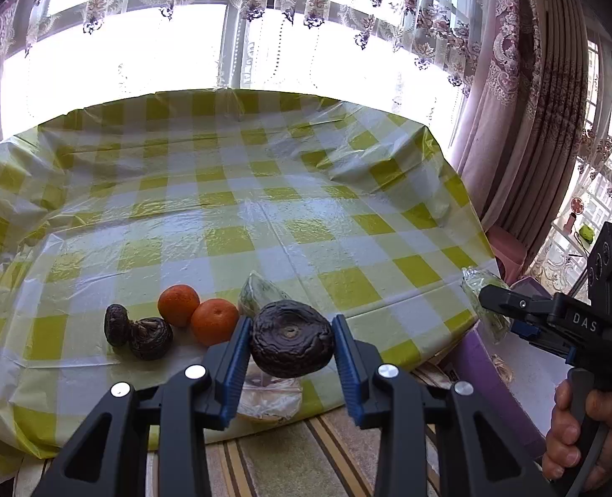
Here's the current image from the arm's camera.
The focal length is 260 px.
Q: Which sits further from the lens, the surface at <397, 77> or the surface at <362, 48>?
A: The surface at <397, 77>.
Q: Which sits further from the lens, the surface at <437, 334> or the surface at <265, 146>?
A: The surface at <265, 146>.
Q: Which sits further from the lens, the surface at <381, 244> or the surface at <242, 368>?
A: The surface at <381, 244>.
Q: Q: distance between the surface at <242, 368> and the surface at <437, 334>?
A: ~23.4 cm.
Q: Say how far the surface at <265, 146> is from the surface at <313, 352>.
A: ~53.8 cm.
Q: what depth is the surface at <313, 352> at
A: ~10.0 cm.
